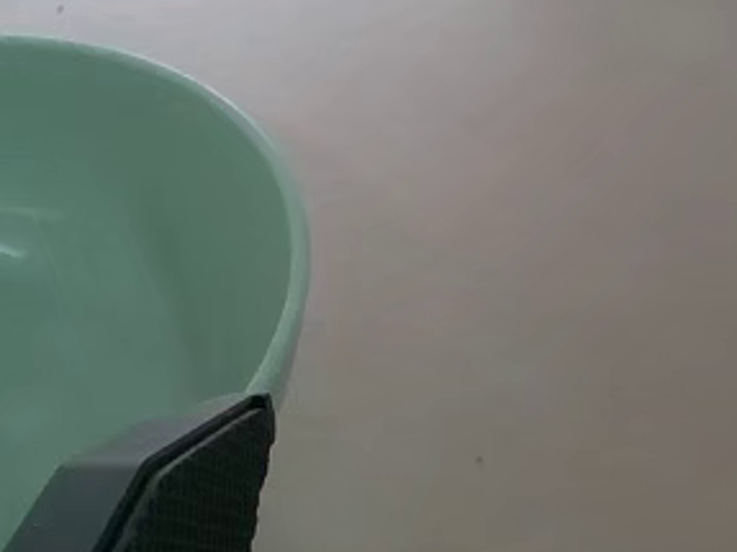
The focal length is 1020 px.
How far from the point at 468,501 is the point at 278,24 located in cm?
16.7

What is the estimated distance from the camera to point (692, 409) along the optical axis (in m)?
0.195

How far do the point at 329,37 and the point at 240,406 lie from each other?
0.683ft

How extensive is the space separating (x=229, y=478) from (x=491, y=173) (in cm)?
16.8

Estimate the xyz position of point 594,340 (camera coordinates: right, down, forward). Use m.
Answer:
(0.048, 0.014, 0.209)

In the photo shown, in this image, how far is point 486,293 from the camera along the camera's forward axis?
0.219 meters

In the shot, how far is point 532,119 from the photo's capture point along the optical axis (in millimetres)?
262

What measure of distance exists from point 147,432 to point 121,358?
0.122 meters

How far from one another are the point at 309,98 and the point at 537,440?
0.121 meters

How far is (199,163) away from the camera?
0.196m

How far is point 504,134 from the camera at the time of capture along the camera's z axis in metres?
0.258

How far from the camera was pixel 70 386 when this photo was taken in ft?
0.671

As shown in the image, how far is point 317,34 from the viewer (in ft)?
0.962

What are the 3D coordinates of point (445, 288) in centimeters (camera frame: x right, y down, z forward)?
(1.7, 0.3, 22.0)

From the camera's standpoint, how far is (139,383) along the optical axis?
204 mm

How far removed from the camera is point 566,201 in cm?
24.0

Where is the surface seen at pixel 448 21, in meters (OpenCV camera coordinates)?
(0.024, -0.073, 0.295)

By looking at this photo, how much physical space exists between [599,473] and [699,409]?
2.7 cm
